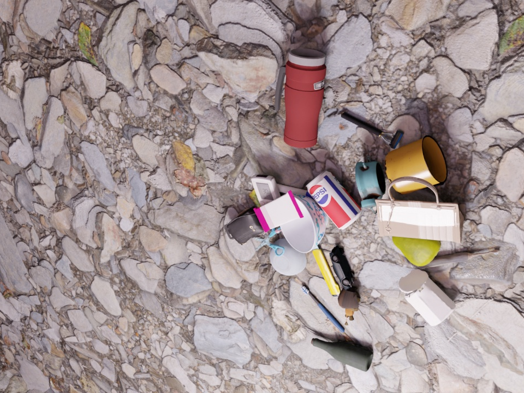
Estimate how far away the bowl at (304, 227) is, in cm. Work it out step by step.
Endpoints: (314, 201), (294, 249)
Real span ≈ 12.5 cm
Span in the image = √((314 − 294)² + (249 − 201)²) = 52 px
Focal length ≈ 500 px
Distance = focal length × real span / span in the image = 500 × 12.5 / 52 = 120.2 cm
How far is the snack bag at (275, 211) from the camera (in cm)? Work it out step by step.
Endpoints: (258, 221), (297, 203)
Real span ≈ 10.3 cm
Span in the image = √((297 − 258)² + (221 − 203)²) = 43 px
Distance = focal length × real span / span in the image = 500 × 10.3 / 43 = 119.8 cm
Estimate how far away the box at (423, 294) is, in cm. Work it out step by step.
Endpoints: (405, 275), (446, 319)
Real span ≈ 13.7 cm
Span in the image = √((446 − 405)² + (319 − 275)²) = 60 px
Distance = focal length × real span / span in the image = 500 × 13.7 / 60 = 114.2 cm
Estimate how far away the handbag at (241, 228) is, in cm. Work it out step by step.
Endpoints: (228, 235), (258, 219)
Real span ≈ 9.1 cm
Span in the image = √((258 − 228)² + (235 − 219)²) = 34 px
Distance = focal length × real span / span in the image = 500 × 9.1 / 34 = 133.8 cm
